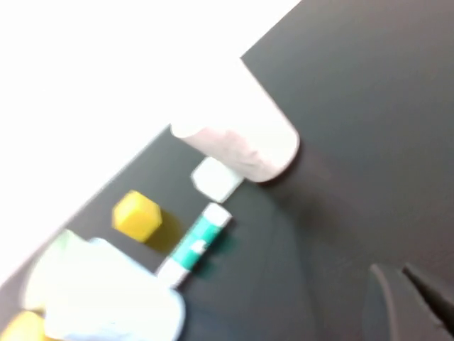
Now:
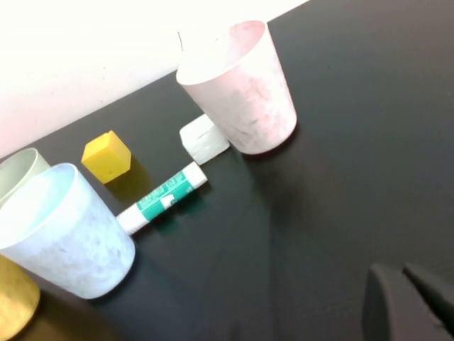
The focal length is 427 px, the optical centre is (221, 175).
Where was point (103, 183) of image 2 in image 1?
[140, 242]
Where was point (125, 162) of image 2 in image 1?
[155, 217]
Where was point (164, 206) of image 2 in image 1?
[198, 252]
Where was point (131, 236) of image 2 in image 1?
[176, 288]
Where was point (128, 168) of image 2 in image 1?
[160, 222]
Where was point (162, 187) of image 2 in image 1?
[191, 235]
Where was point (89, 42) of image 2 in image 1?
[95, 115]
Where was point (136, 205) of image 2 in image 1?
[172, 259]
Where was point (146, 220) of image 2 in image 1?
[186, 270]
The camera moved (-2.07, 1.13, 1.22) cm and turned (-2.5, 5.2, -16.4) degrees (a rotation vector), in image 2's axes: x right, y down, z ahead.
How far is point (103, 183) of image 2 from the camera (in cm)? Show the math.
In image 1: (140, 242)
Lens distortion: small
With the camera's turn undone = (140, 242) rotated by (2.5, -5.2, 16.4) degrees = (87, 193)
Parallax in x = 87 - 103 = -16 px
Pixels from centre = 87 - 221 = -134 px
Depth = (focal length × move right - pixels from centre × move ahead) / parallax = (427 × (-2.07) - (-134) × 1.22) / (-16) = (-883.89 - (-163.48)) / (-16) = -720.41 / (-16) = 45.0 cm
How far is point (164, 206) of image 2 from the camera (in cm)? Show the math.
In image 1: (198, 252)
Lens distortion: small
With the camera's turn undone = (198, 252) rotated by (2.5, -5.2, 16.4) degrees = (141, 219)
Parallax in x = 141 - 164 = -23 px
Pixels from centre = 141 - 221 = -80 px
Depth = (focal length × move right - pixels from centre × move ahead) / parallax = (427 × (-2.07) - (-80) × 1.22) / (-23) = (-883.89 - (-97.6)) / (-23) = -786.29 / (-23) = 34.2 cm
